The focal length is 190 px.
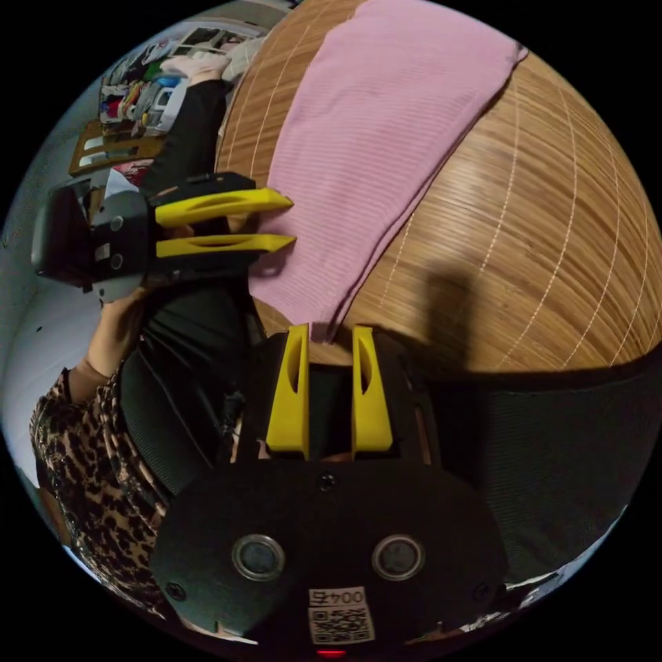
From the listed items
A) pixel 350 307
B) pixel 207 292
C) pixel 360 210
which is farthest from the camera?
pixel 207 292

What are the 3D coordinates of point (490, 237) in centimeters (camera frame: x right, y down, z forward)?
(13.4, -8.3, 11.8)

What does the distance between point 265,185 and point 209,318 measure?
0.731 ft

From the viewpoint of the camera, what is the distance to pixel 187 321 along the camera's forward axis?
0.27 m

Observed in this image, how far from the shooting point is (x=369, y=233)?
6.65 inches

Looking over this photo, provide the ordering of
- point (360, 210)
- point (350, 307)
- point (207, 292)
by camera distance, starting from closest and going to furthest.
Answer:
point (360, 210) < point (350, 307) < point (207, 292)

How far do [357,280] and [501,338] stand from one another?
6.26 inches

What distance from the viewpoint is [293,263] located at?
0.767 feet

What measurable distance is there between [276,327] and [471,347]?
0.29m

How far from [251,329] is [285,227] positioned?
0.20 metres

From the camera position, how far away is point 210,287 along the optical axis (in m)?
0.28

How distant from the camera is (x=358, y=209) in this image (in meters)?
0.16

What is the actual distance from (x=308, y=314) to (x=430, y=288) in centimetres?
15.3

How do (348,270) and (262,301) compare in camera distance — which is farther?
(262,301)

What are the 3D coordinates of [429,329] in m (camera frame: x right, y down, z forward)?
(0.099, -0.006, 0.184)

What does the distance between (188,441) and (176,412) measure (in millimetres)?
39

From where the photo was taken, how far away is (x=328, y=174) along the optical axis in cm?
16.0

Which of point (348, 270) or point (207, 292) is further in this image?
point (207, 292)

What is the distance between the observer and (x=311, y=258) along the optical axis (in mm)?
216

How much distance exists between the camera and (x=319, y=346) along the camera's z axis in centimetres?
28.6

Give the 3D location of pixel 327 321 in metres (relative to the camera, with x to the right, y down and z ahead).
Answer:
(-0.007, -0.018, 0.243)

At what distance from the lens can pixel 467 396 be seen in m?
0.17

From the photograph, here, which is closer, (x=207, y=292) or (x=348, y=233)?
(x=348, y=233)
